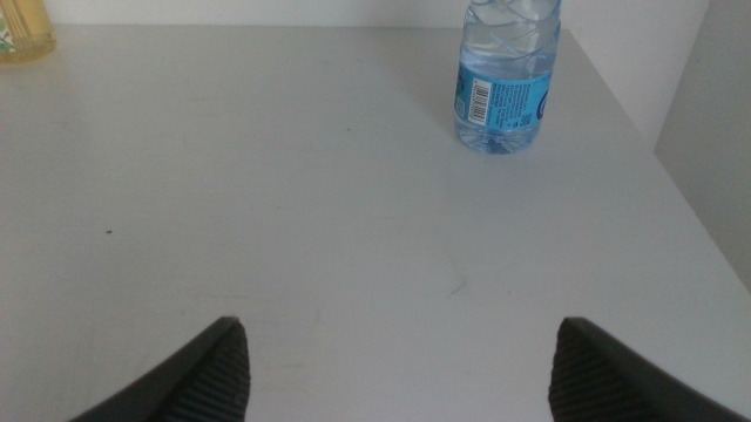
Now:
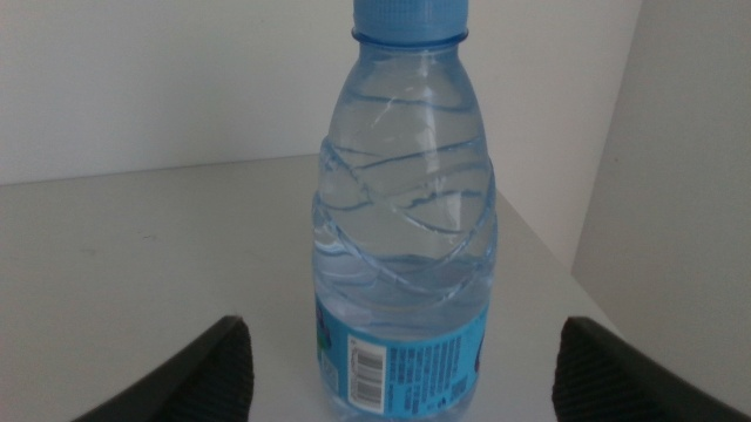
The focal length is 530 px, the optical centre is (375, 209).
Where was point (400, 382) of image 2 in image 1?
[495, 105]
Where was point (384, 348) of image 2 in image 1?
[490, 83]
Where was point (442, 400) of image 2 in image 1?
[516, 123]
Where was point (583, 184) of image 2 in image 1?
[673, 75]
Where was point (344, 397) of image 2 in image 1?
[466, 119]
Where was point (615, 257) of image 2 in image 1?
[687, 133]
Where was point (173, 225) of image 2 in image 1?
[369, 56]
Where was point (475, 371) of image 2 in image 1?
[537, 118]
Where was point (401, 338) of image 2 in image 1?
[499, 78]
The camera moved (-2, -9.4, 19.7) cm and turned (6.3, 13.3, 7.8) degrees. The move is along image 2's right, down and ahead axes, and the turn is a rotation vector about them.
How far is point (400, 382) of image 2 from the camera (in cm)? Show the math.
In image 1: (495, 105)
Lens distortion: small
With the camera's turn undone = (495, 105) rotated by (-6.3, -13.3, -7.8) degrees = (359, 160)
Parallax in y = 160 − 382 = -222 px
Pixels from centre = 160 − 209 = -49 px
Depth = (focal length × move down − pixels from centre × move ahead) ÷ parallax = (530 × (-9.4) − (-49) × 19.7) ÷ (-222) = (-4982 − (-965.3)) ÷ (-222) = -4016.7 ÷ (-222) = 18.1 cm
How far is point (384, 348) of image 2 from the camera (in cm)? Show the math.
In image 1: (490, 83)
Lens distortion: small
With the camera's turn undone = (490, 83) rotated by (-6.3, -13.3, -7.8) degrees = (351, 140)
Parallax in y = 140 − 348 = -208 px
Pixels from centre = 140 − 209 = -69 px
Depth = (focal length × move down − pixels from centre × move ahead) ÷ parallax = (530 × (-9.4) − (-69) × 19.7) ÷ (-208) = (-4982 − (-1359.3)) ÷ (-208) = -3622.7 ÷ (-208) = 17.4 cm
